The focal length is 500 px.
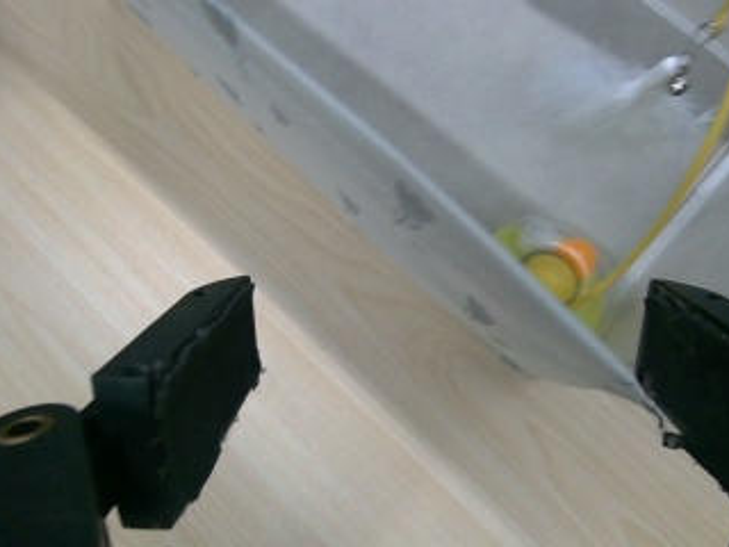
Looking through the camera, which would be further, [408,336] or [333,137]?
[408,336]

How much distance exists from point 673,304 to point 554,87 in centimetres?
31.7

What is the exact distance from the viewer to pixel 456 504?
325 millimetres

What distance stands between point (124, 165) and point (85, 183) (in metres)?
0.03

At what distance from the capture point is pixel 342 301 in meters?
0.35

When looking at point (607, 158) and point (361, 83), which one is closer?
point (607, 158)

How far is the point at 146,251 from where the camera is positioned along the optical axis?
377 mm

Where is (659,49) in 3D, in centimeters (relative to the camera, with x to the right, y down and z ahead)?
(21.7, -16.5, 34.6)

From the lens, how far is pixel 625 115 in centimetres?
34.4

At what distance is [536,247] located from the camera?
28.7cm

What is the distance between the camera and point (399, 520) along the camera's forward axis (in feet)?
1.08

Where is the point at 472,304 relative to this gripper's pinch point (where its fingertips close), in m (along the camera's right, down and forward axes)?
(0.032, 0.007, 0.111)

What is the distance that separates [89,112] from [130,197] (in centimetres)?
8.0

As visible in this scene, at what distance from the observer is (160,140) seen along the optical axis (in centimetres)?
39.0

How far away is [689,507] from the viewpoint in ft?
1.00

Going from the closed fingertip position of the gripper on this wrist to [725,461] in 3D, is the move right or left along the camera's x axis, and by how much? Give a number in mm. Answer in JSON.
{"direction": "right", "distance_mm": 37}

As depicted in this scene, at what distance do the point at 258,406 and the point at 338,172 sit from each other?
0.20 metres

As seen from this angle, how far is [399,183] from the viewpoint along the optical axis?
0.544 ft

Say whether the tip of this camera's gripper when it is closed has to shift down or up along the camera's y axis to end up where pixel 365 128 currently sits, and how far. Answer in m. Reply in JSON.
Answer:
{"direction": "up", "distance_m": 0.053}

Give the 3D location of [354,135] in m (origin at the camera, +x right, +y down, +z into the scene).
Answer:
(-0.003, -0.046, 0.165)

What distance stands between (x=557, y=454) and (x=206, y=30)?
31.4 centimetres

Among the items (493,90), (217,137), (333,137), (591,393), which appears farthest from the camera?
(217,137)

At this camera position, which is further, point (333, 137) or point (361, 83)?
point (361, 83)

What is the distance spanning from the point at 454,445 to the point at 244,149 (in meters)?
0.26

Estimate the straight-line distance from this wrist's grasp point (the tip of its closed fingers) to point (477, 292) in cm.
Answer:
9.2

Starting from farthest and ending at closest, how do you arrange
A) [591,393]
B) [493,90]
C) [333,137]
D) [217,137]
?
[217,137] → [493,90] → [591,393] → [333,137]

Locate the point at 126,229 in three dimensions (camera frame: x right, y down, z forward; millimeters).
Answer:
(-176, -33, 382)
